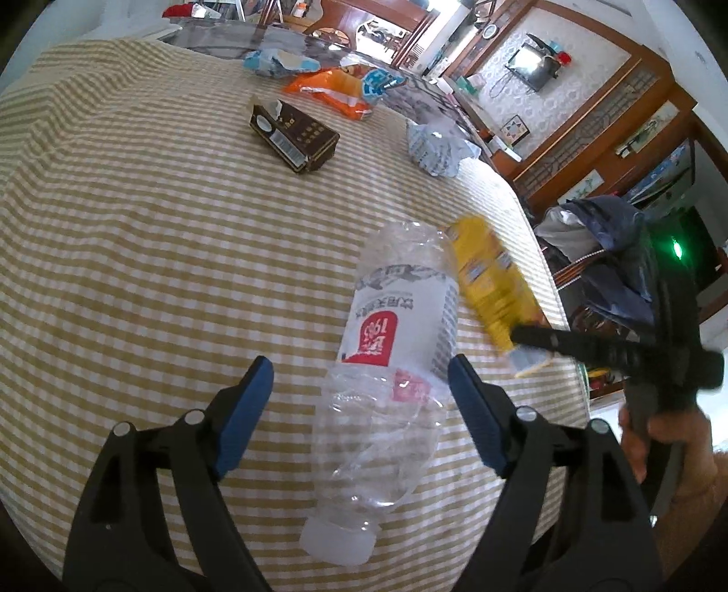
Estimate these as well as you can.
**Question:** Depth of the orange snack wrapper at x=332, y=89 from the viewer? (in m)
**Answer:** ~0.255m.

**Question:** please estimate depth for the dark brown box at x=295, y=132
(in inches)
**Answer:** ~7.8in.

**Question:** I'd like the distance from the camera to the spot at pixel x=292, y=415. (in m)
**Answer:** ~0.124m.

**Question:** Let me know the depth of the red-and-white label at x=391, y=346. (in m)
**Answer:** ~0.120m.

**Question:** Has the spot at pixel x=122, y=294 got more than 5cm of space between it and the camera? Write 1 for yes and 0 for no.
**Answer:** 1

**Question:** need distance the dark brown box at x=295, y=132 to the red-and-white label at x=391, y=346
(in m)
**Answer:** ~0.183m.

